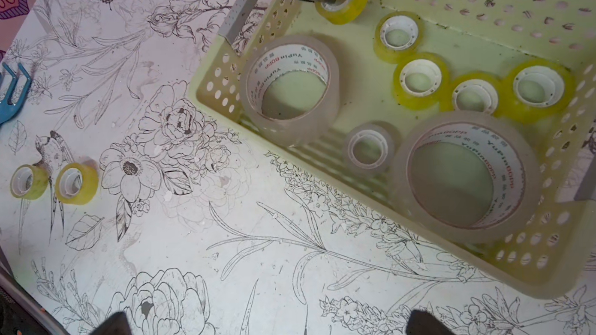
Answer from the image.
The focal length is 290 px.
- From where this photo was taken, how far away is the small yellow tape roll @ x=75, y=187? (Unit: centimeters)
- Roughly 37.2 centimeters
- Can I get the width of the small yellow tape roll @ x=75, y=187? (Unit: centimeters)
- Roughly 5.3 centimeters
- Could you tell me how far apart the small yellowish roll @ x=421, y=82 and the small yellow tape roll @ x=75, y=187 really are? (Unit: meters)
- Roughly 0.422 meters
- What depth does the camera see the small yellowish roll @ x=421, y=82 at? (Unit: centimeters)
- Roughly 28.6 centimeters
